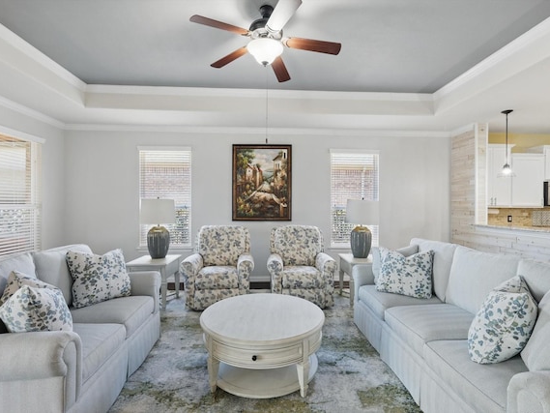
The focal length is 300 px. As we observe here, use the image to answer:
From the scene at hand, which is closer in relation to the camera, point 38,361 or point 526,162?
point 38,361

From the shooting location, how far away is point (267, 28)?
211cm

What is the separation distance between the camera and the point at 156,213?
3.73 metres

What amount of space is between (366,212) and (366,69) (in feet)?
5.48

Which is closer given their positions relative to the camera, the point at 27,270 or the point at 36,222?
the point at 27,270

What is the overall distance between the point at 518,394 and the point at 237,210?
3.84 meters

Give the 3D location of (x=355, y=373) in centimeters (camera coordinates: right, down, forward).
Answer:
(62, 129, 232)

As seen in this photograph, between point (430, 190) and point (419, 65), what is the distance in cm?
234

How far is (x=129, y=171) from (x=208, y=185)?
121 centimetres

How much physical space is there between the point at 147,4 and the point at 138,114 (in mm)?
1940

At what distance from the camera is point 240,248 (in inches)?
160

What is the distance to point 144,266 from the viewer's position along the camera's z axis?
351 centimetres

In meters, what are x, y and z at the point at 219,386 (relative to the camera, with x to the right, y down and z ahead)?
(-0.38, 1.25, 2.09)

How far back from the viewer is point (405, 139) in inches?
190

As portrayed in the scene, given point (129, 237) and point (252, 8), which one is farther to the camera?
point (129, 237)

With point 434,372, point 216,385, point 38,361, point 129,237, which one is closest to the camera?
point 38,361

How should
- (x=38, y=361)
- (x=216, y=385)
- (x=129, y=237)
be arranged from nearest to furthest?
1. (x=38, y=361)
2. (x=216, y=385)
3. (x=129, y=237)

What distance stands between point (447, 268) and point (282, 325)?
5.06ft

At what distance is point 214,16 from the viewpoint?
2.36 m

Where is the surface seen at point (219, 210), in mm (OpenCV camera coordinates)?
(-852, 61, 4652)

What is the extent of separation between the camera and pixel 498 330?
154 cm

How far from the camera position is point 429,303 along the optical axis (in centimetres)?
250

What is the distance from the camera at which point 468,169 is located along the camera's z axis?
14.7 feet
